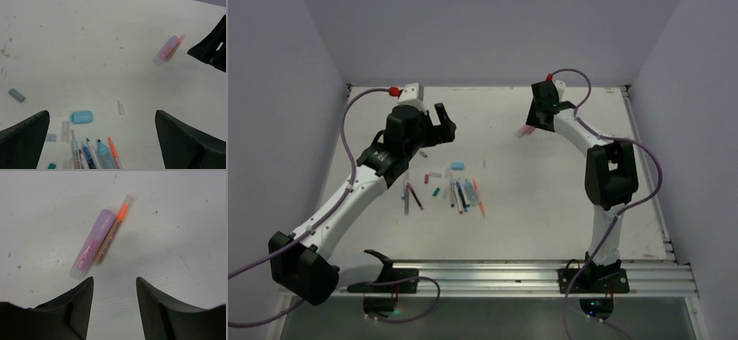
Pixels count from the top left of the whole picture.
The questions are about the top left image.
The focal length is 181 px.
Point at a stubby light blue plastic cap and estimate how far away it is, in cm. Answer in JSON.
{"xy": [81, 117], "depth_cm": 36.7}
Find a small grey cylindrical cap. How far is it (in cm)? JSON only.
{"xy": [16, 95], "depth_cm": 34.2}
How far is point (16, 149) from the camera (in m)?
0.094
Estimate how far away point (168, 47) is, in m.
0.510
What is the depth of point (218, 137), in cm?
50.4
